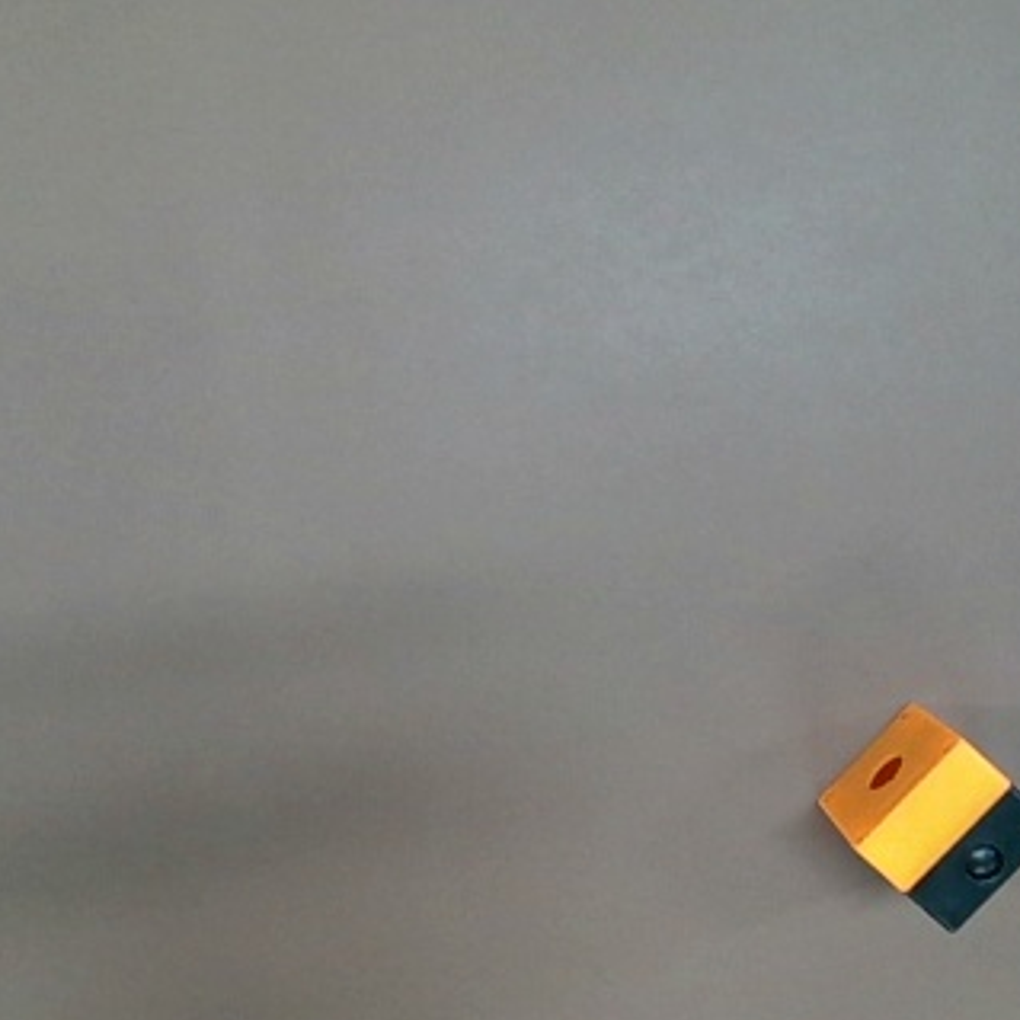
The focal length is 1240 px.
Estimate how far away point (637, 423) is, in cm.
60.5
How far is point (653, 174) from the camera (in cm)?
58.5
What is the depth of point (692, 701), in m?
0.63
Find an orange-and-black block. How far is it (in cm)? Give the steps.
Pixel: (922, 804)
Opposite edges: (867, 748), (1002, 884)
Span in the image = sqrt((1002 - 867)^2 + (884 - 748)^2) = 192 px
True span ≈ 8.9 cm
Distance = focal length * true span / span in the image = 1240 * 8.9 / 192 = 57.5 cm
